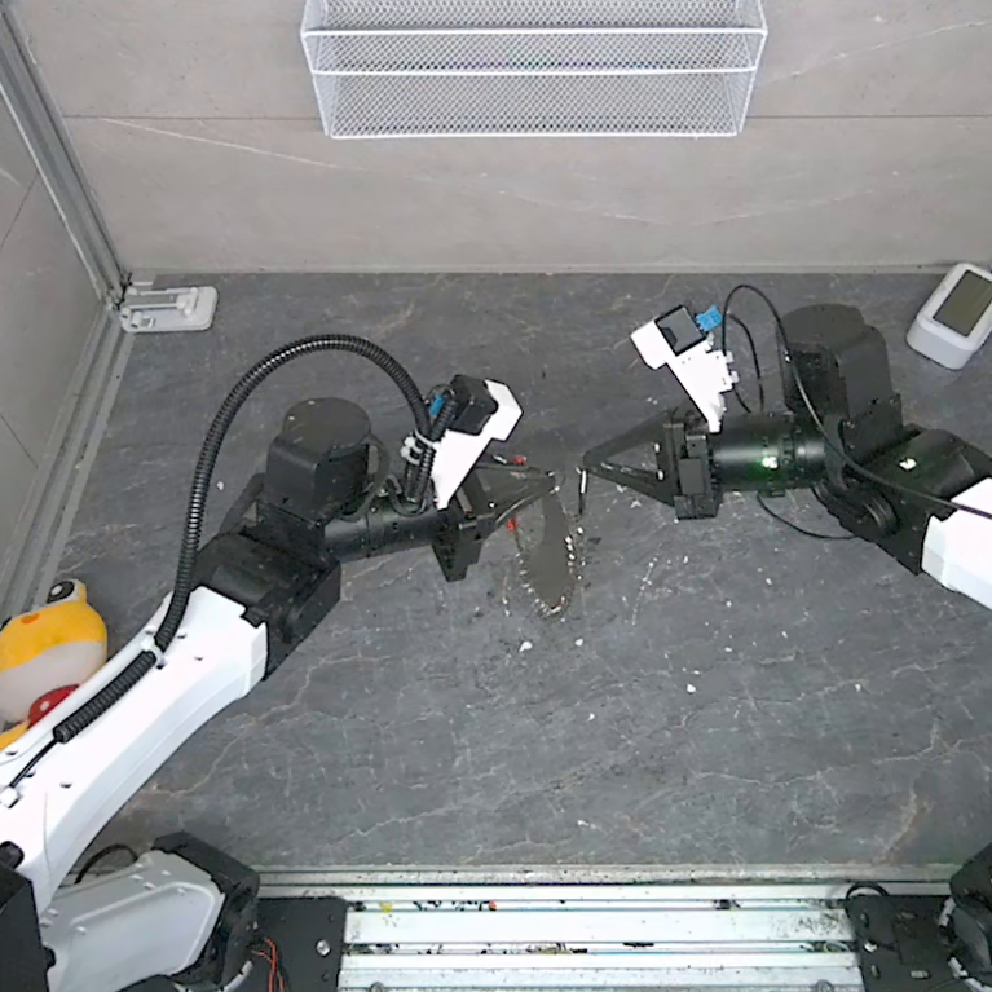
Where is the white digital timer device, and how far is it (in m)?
(949, 327), 1.125 m
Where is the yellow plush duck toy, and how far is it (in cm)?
(36, 653), 83.1 cm
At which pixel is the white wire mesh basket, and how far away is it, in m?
(430, 61), 0.904 m
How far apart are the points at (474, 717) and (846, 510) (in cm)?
43.7
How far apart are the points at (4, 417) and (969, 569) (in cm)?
95.5
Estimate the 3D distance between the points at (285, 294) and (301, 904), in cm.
69.5
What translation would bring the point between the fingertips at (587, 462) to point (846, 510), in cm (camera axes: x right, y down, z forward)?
15.6, 1.6, -12.5
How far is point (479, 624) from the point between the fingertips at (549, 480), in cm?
26.1
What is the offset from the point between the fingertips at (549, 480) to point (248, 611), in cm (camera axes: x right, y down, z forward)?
-18.4, 5.4, -17.9
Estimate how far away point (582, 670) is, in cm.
90.0
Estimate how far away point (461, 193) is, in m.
1.180
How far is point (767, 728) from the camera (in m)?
0.869
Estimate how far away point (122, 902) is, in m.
0.560
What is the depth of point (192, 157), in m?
1.124
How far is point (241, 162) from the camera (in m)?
1.130
